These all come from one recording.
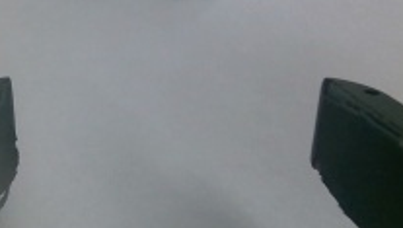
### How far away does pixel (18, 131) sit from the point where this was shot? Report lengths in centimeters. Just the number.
15.4

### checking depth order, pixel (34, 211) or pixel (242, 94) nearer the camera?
pixel (34, 211)

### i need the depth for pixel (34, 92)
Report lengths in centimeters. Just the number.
16.4

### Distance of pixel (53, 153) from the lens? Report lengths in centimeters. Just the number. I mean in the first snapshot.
15.1

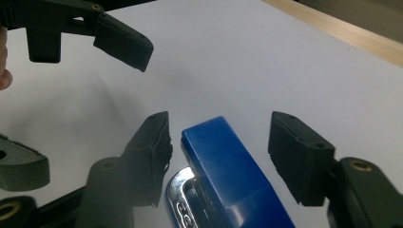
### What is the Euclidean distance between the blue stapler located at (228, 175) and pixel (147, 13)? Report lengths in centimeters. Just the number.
33.1

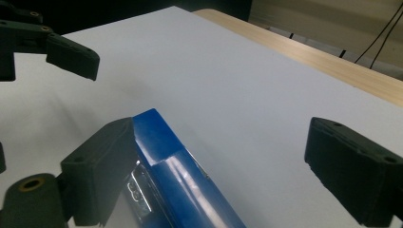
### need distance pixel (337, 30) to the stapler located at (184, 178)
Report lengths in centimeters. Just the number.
140.6

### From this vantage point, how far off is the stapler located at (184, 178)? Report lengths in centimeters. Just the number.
10.6

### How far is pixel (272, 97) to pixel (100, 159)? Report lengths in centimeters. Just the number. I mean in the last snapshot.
20.7

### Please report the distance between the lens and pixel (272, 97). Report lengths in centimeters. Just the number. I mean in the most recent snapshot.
23.5

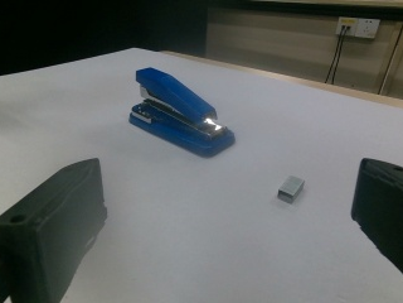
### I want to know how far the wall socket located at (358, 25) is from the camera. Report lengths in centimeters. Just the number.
126.5

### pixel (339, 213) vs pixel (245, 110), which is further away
pixel (245, 110)

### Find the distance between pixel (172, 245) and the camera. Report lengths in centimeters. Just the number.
18.1

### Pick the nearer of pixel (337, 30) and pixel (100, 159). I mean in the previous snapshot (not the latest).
pixel (100, 159)

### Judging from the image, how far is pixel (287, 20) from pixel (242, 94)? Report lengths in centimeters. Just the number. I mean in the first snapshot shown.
4.8

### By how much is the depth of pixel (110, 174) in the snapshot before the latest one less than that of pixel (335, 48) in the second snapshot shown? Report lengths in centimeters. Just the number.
17.7

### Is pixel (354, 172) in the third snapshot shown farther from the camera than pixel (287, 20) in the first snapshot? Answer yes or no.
no

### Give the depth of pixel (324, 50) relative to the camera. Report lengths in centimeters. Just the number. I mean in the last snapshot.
140.0

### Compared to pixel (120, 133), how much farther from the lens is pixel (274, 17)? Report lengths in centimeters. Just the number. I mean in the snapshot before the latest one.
130.5

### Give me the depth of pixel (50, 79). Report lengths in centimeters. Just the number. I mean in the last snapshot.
48.1

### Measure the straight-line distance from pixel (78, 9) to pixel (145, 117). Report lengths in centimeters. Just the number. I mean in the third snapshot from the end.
9.1

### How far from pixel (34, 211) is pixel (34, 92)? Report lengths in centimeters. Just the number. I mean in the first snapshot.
5.0

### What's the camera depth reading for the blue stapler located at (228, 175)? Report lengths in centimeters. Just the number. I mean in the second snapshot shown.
8.4

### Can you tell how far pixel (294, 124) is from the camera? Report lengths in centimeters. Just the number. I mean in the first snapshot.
16.7

